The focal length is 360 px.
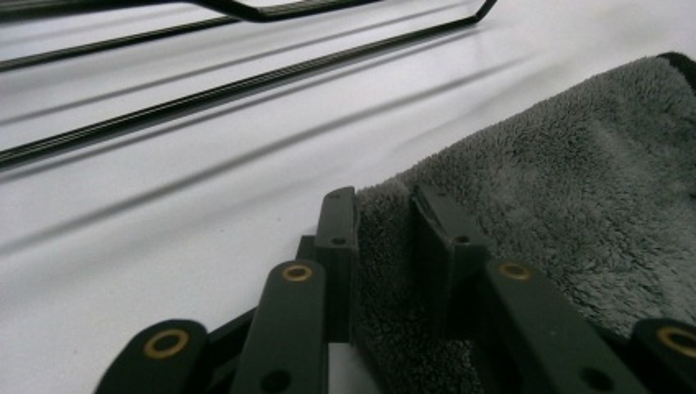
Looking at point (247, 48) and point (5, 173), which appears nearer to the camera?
point (5, 173)

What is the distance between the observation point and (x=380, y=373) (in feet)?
0.278

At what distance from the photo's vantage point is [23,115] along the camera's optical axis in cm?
10.8

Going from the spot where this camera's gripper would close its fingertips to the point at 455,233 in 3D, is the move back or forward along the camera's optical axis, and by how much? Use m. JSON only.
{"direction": "back", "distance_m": 0.039}

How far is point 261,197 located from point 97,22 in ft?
0.292

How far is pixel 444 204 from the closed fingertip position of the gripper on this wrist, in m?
0.029

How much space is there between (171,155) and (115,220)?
2.6cm

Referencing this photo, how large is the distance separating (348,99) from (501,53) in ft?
0.282

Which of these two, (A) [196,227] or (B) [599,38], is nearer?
(A) [196,227]

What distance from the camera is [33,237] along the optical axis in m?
0.097

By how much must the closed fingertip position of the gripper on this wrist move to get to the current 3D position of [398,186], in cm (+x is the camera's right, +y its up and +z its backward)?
(0.4, 1.0, 1.6)

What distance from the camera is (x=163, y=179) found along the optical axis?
0.111 meters

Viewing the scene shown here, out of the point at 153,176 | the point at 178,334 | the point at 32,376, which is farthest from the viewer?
the point at 153,176

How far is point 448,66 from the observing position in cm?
15.9

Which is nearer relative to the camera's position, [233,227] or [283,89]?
[233,227]

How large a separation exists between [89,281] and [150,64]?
0.076 metres

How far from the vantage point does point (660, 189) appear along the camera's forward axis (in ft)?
0.396

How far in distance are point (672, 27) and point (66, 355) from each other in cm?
33.0

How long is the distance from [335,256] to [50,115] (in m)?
0.105

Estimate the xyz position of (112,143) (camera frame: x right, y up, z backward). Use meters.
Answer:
(-0.074, 0.017, -0.112)

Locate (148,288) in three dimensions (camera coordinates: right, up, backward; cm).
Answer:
(-5.6, -2.5, -9.9)

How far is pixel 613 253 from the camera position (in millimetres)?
104

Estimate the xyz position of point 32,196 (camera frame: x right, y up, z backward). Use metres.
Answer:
(-0.090, 0.000, -0.101)

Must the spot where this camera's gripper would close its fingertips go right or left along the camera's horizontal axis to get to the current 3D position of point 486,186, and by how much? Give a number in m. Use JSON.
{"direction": "right", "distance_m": 0.031}

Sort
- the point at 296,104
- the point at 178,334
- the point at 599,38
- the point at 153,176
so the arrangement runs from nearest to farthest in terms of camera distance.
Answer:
the point at 178,334 → the point at 153,176 → the point at 296,104 → the point at 599,38

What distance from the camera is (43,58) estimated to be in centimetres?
11.7

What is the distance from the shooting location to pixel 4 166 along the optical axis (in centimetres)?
10.2
